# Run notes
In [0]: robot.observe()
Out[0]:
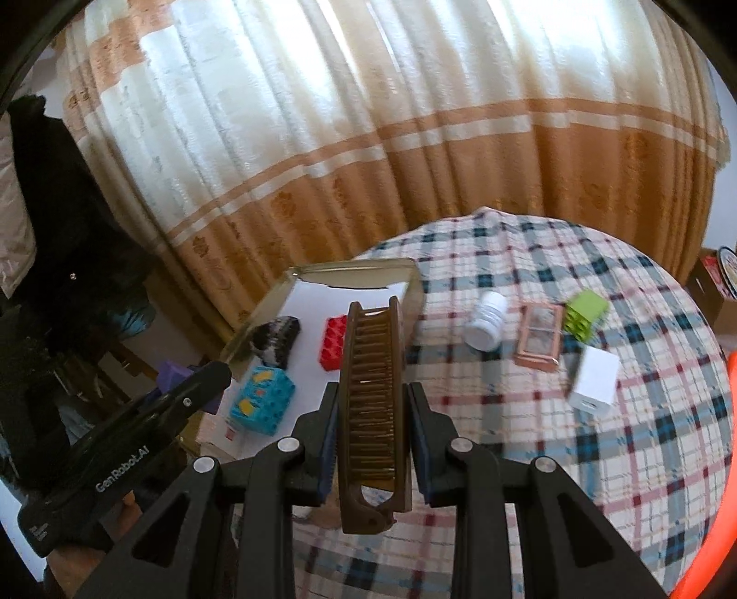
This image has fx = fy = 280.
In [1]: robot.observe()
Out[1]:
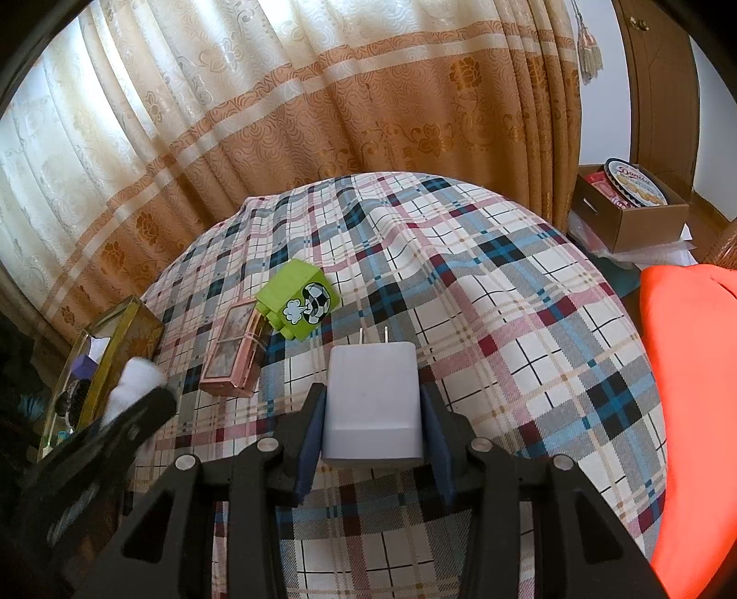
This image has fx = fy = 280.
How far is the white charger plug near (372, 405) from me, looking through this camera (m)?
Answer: 0.105 m
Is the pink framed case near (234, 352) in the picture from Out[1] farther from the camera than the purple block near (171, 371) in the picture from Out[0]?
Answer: yes
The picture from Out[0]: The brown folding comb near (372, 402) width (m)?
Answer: 0.024 m
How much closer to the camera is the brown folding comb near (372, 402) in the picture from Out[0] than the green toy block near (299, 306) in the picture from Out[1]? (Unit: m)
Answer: 0.064 m
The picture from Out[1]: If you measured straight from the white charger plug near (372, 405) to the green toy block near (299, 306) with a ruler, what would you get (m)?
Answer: 0.084 m
